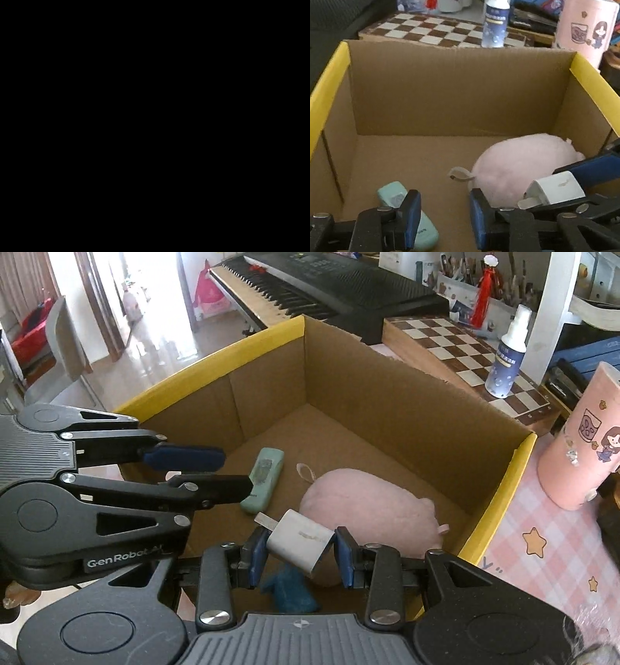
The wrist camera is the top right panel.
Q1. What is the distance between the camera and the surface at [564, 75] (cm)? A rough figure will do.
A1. ~29cm

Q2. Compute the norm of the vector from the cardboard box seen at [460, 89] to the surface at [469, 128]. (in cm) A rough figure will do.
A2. ~5cm

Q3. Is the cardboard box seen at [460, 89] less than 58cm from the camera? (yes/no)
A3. yes

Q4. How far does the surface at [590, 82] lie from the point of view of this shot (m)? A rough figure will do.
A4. ~0.25m

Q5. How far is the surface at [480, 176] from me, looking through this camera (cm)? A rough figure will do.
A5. ~22cm

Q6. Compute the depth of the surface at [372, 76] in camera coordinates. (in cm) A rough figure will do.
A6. ~27cm

